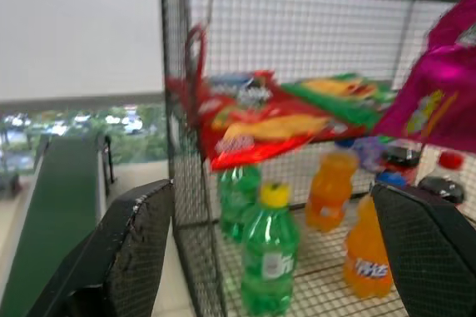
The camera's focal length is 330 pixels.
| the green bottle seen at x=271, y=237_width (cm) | 5.3 |
